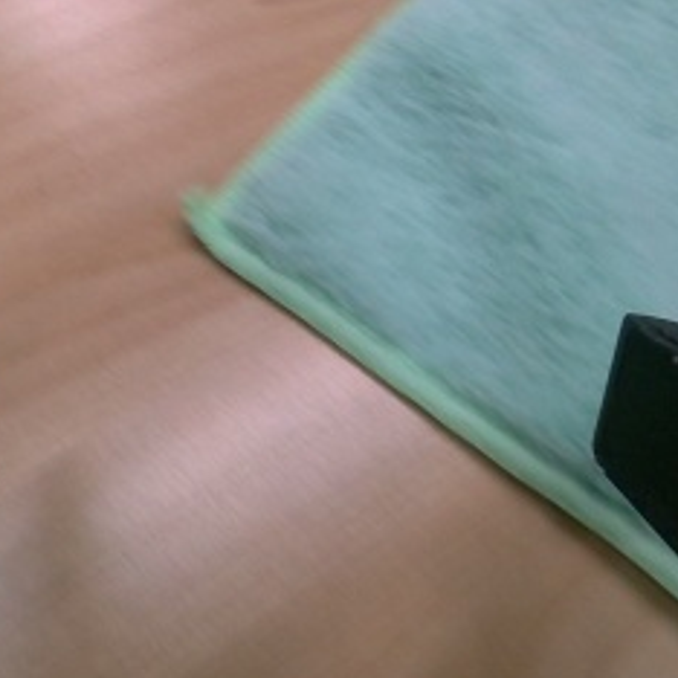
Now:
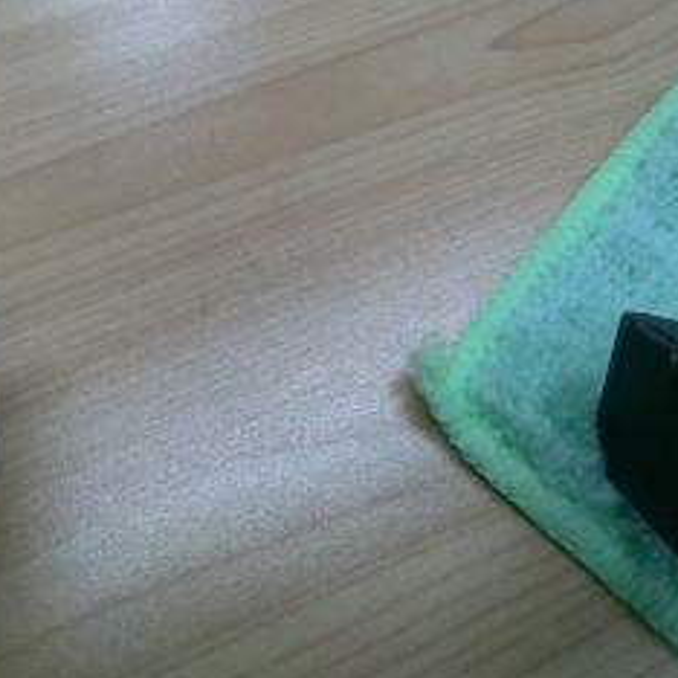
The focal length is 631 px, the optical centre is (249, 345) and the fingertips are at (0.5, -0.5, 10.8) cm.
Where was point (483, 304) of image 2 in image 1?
[235, 168]
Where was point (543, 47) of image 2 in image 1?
[298, 2]
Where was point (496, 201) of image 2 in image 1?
[251, 102]
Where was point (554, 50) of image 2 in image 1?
[305, 2]
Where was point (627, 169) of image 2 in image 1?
[345, 73]
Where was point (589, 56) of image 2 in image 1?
[330, 4]
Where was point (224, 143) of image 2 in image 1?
[59, 84]
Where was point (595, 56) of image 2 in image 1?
[334, 3]
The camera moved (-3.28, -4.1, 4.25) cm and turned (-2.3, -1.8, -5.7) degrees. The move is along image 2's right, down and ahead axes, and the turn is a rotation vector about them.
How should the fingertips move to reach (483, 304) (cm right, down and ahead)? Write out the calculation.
Same point in image 1: (235, 168)
Lens distortion: small
Corrected for the turn = (235, 168) rotated by (2.3, 1.8, 5.7) degrees = (274, 141)
Disparity in x = 274 - 483 = -209 px
Pixels from centre = 274 - 249 = 25 px
Depth = (focal length * move right - pixels from centre * move ahead) / disparity = (631 * (-3.28) - 25 * 4.25) / (-209) = (-2069.68 - 106.25) / (-209) = -2175.93 / (-209) = 10.4 cm
Right of the camera = (x - centre x) * depth / focal length = (483 - 249) * 10.4 / 631 = 3.9 cm
Down from the camera = (y - centre y) * depth / focal length = (304 - 345) * 10.4 / 631 = -0.7 cm
Offset = (right, down, depth) - fingertips = (3.9, -0.7, 10.4) - (0.5, -0.5, 10.8) = (3.4, -0.2, -0.4) cm
Between the fingers? maybe
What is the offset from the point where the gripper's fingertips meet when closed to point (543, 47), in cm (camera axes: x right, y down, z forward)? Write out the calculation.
Same point in image 1: (298, 2)
Lens distortion: small
Corrected for the turn = (298, 2) rotated by (2.3, 1.8, 5.7) degrees = (355, -25)
Disparity in x = 355 - 543 = -188 px
Pixels from centre = 355 - 249 = 106 px
Depth = (focal length * move right - pixels from centre * move ahead) / disparity = (631 * (-3.28) - 106 * 4.25) / (-188) = (-2069.68 - 450.5) / (-188) = -2520.18 / (-188) = 13.4 cm
Right of the camera = (x - centre x) * depth / focal length = (543 - 249) * 13.4 / 631 = 6.2 cm
Down from the camera = (y - centre y) * depth / focal length = (47 - 345) * 13.4 / 631 = -6.3 cm
Offset = (right, down, depth) - fingertips = (6.2, -6.3, 13.4) - (0.5, -0.5, 10.8) = (5.7, -5.8, 2.6) cm
Between the fingers? no
